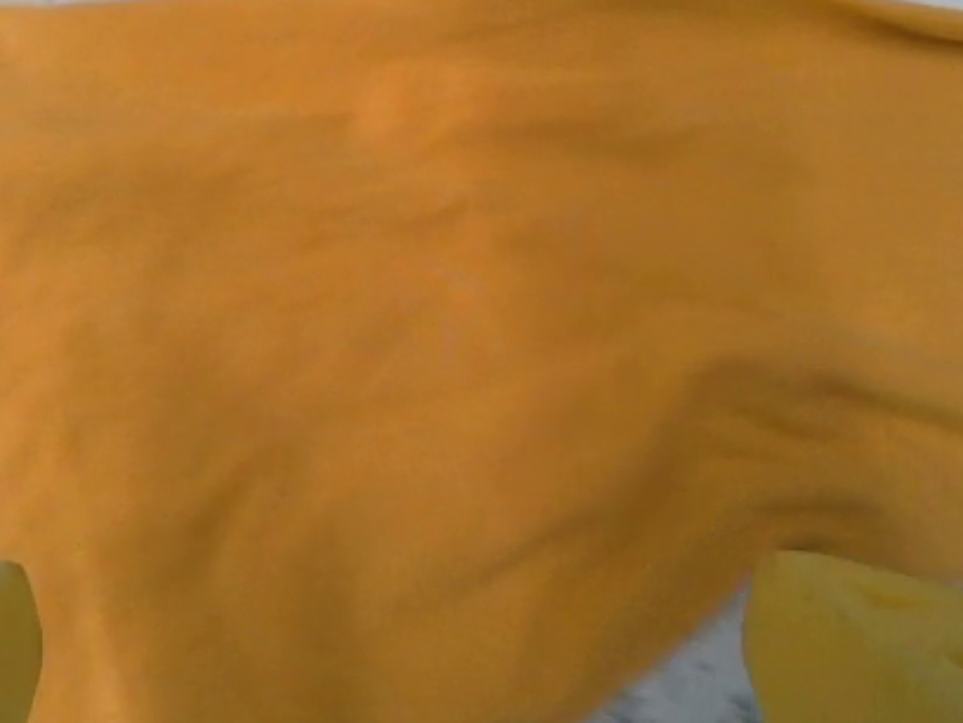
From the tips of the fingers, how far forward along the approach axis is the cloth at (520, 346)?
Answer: 4.4 inches
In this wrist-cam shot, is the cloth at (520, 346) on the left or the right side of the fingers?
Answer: right
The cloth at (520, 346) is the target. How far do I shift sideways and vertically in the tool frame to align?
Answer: right by 1.2 inches and down by 1.4 inches
